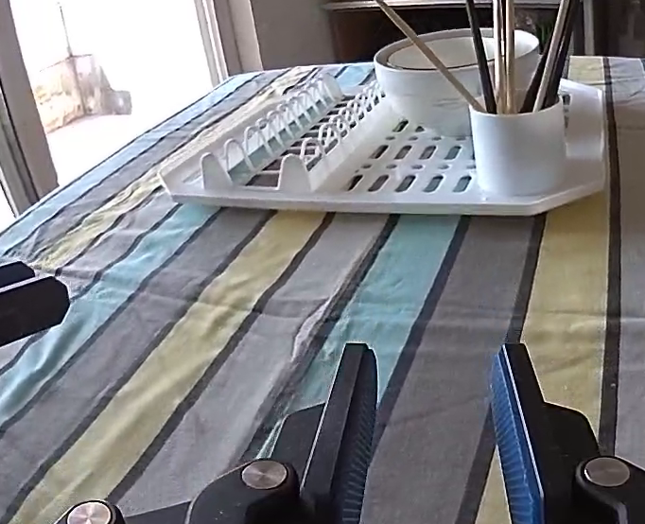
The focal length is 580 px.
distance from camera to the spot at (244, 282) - 39 centimeters
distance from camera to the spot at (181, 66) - 158 centimeters
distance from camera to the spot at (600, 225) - 36 centimeters
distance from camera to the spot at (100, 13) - 302 centimeters
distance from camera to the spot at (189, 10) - 145 centimeters
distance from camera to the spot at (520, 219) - 38 centimeters
